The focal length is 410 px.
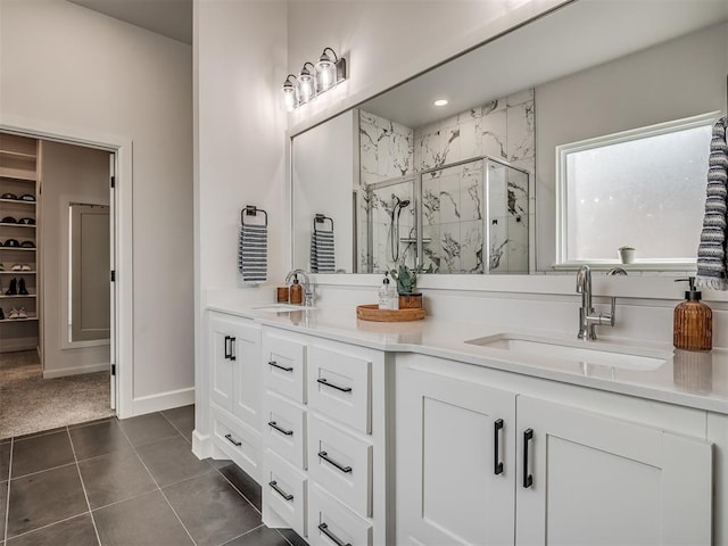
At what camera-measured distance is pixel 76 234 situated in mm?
4363

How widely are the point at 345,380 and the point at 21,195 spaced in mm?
6107

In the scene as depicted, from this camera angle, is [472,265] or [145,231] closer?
[472,265]

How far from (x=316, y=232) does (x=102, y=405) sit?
2299 mm

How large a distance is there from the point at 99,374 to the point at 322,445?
3810mm

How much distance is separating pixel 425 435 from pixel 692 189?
3.56 feet

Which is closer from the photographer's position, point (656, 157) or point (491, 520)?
point (491, 520)

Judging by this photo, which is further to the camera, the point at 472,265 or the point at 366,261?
the point at 366,261

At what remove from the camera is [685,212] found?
1.24 meters

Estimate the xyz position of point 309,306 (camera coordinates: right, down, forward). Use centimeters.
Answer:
(-34, 21, 260)

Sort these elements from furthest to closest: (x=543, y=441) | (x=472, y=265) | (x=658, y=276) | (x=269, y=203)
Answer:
(x=269, y=203) > (x=472, y=265) > (x=658, y=276) > (x=543, y=441)

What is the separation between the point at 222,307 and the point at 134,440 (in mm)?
1112

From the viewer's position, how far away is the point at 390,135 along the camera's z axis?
2.13m

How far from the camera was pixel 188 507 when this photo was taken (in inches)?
73.4

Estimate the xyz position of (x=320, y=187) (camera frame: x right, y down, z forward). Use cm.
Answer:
(-28, -56, 265)

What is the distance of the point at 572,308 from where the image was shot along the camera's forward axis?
145 cm

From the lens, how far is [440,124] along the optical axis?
6.15 feet

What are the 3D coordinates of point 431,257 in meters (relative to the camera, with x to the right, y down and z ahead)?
(0.33, -0.07, 1.96)

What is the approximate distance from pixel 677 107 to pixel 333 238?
1759mm

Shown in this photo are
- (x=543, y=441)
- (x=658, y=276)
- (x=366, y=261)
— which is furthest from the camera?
(x=366, y=261)

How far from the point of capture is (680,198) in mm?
1248

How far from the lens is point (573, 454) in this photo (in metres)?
0.87

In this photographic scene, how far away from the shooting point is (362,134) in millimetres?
2318
